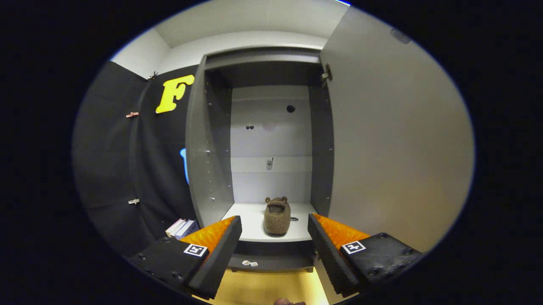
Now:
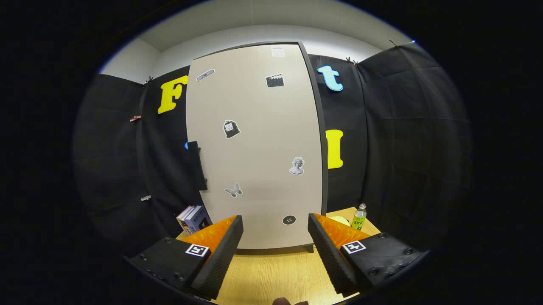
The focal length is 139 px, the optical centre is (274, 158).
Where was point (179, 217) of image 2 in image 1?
[168, 231]
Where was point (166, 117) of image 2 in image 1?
[163, 117]
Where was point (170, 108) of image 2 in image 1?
[169, 109]
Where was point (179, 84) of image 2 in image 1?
[182, 84]
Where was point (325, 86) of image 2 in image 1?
hidden
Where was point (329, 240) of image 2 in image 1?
on the gripper
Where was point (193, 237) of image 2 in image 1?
on the gripper
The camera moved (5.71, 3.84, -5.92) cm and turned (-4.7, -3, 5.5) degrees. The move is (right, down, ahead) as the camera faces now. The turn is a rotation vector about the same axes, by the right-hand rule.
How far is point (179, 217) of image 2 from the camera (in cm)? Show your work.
Same point in image 1: (168, 231)
Lens distortion: too large to triangulate
Depth: about 42.0 cm
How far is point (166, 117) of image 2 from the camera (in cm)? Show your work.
Same point in image 1: (163, 117)
Lens distortion: too large to triangulate
Depth: about 63.9 cm
